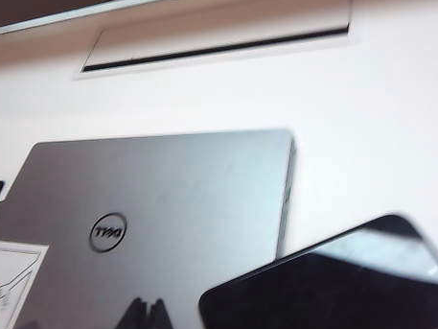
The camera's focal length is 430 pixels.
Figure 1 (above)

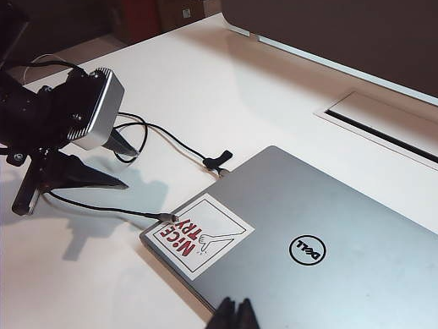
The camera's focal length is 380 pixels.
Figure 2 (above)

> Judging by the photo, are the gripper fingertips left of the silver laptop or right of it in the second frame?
Left
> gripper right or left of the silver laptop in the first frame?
Right
